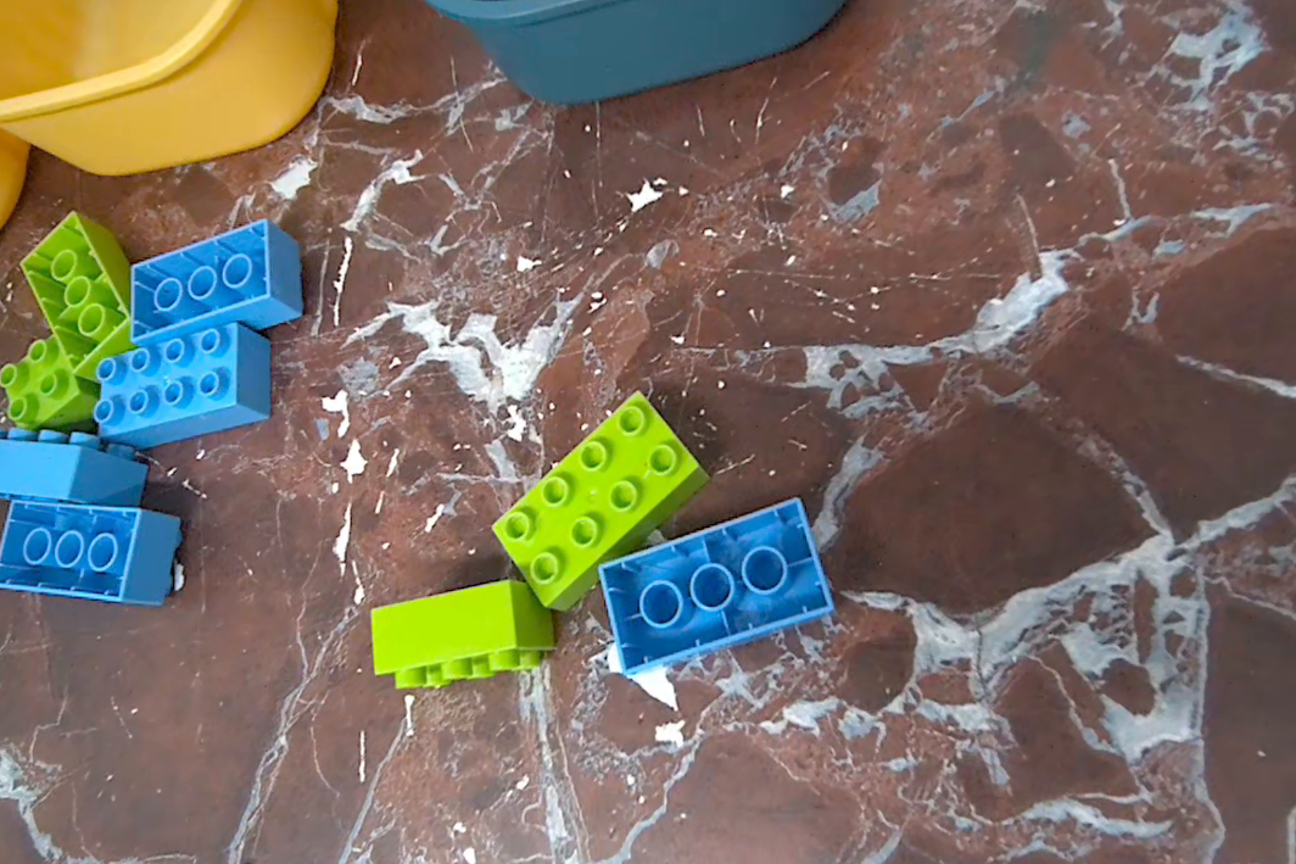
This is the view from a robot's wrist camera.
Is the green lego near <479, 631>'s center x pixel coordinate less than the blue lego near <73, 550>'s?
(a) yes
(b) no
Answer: b
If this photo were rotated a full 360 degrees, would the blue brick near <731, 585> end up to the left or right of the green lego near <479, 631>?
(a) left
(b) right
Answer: b
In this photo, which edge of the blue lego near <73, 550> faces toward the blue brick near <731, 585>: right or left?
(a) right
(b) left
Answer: a
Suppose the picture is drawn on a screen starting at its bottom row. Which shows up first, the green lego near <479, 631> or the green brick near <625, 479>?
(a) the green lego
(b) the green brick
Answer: a
